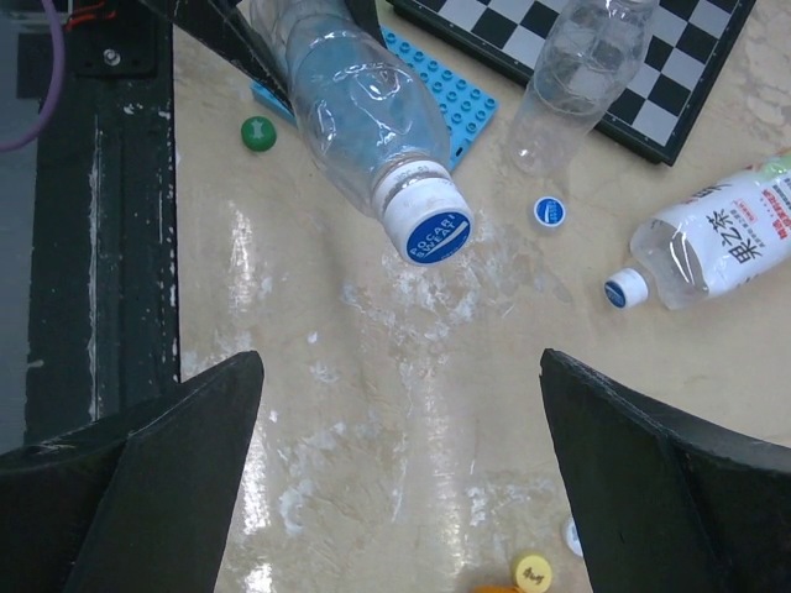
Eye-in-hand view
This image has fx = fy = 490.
Horizontal move in the image needed to bring the blue baseplate to the green cap at (260,135): left.
Which way the labelled bottle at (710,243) moves to reach the blue baseplate, left or right in the image: left.
the on-screen vertical direction for getting the green cap at (260,135) to the labelled bottle is down
The way the blue baseplate must go, vertically in the frame, to land at the labelled bottle is down.
